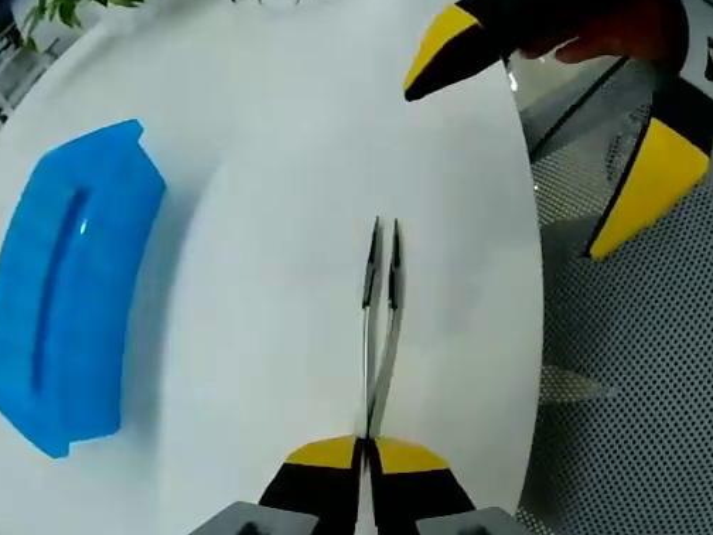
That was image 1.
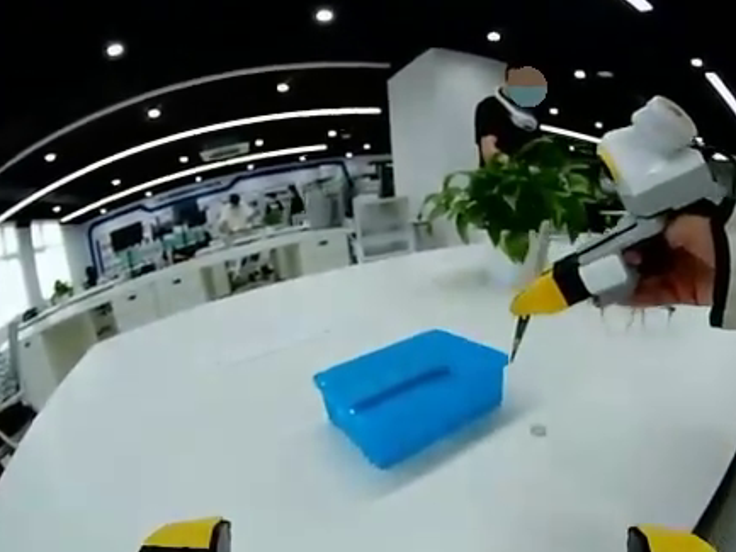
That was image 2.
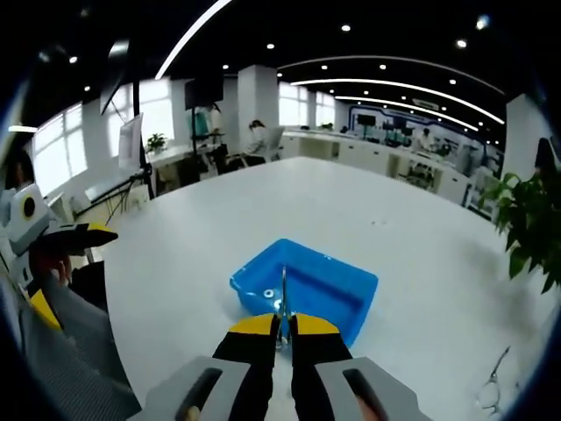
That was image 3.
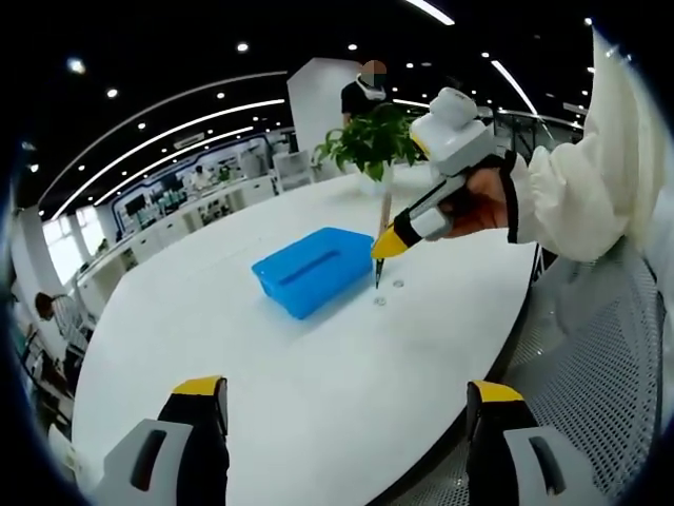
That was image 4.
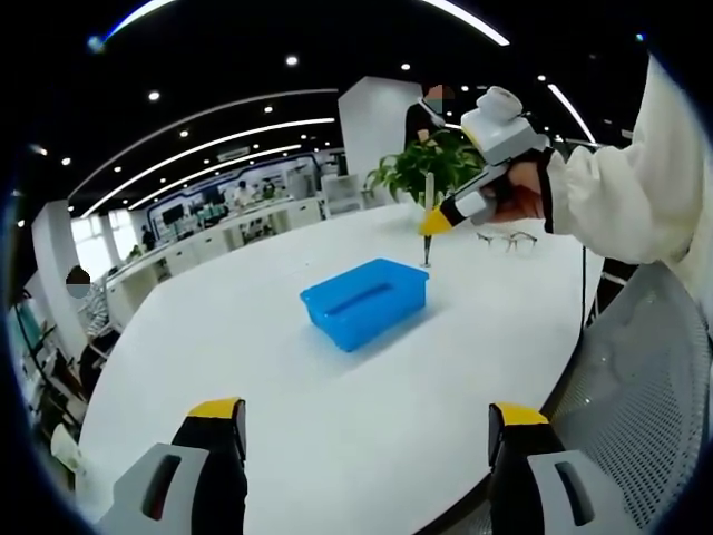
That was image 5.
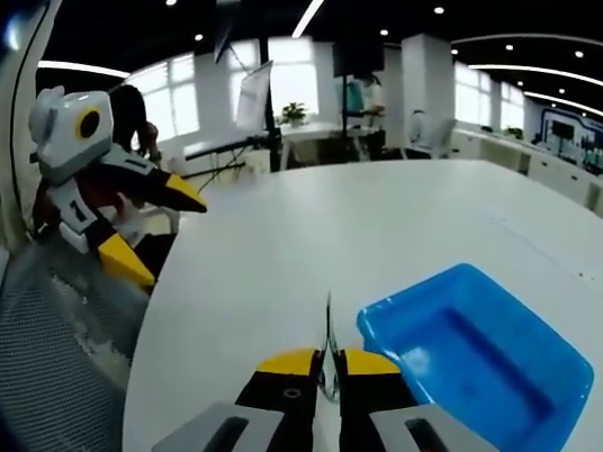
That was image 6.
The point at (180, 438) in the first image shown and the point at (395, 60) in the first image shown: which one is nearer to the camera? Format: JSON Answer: {"estimate": "point at (180, 438) in the first image shown"}
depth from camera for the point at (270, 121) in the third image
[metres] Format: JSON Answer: {"estimate_m": 3.788}
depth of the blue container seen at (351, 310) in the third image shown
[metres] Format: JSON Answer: {"estimate_m": 0.235}
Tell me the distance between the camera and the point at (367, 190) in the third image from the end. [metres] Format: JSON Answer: {"estimate_m": 0.787}
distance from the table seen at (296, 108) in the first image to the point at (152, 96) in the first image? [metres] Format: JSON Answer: {"estimate_m": 0.157}
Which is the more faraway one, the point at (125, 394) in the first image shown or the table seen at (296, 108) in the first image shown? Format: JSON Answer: {"estimate": "table seen at (296, 108) in the first image shown"}
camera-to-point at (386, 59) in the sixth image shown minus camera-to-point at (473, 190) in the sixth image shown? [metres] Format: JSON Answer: {"estimate_m": 3.088}
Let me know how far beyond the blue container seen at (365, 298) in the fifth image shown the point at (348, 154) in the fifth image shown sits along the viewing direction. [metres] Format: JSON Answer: {"estimate_m": 2.993}
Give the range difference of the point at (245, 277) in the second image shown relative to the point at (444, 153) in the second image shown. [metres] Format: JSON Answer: {"estimate_m": 1.509}
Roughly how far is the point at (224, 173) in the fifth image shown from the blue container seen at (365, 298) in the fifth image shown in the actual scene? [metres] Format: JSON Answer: {"estimate_m": 5.749}
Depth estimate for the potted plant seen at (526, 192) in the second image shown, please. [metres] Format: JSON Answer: {"estimate_m": 0.660}
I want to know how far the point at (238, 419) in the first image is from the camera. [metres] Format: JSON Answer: {"estimate_m": 0.116}
